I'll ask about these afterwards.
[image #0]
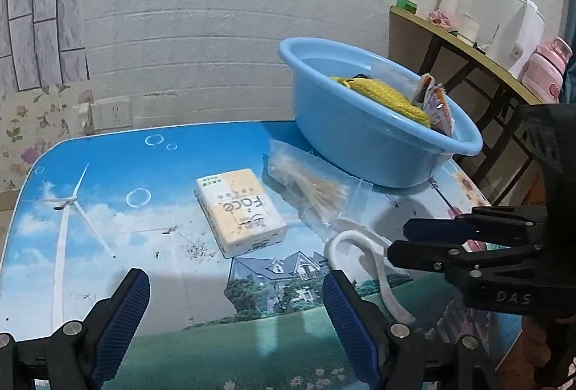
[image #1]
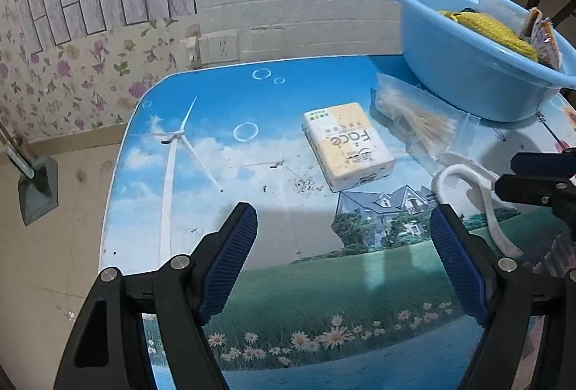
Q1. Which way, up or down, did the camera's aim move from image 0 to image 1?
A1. down

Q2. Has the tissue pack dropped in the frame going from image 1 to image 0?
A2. yes

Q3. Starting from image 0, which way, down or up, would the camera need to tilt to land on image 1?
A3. down

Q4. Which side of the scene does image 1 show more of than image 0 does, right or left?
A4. left

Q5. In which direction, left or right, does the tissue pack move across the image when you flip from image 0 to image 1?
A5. right

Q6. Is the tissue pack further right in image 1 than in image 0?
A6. yes

